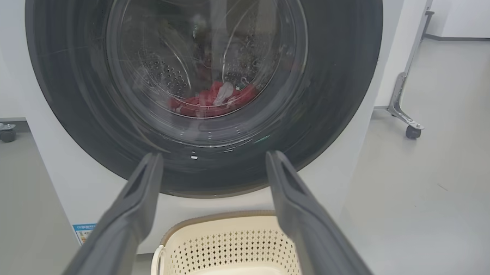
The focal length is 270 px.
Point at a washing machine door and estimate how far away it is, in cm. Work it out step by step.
Position in the image: (68, 85)
Edges: (31, 60), (377, 60)
Apparent size = 377 - 31 = 346 px
True size: about 44.2 cm
Distance = focal length * true size / apparent size = 270 * 44.2 / 346 = 34.5 cm
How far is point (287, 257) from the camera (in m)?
0.501
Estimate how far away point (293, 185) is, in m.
0.080
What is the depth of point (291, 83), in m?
0.414
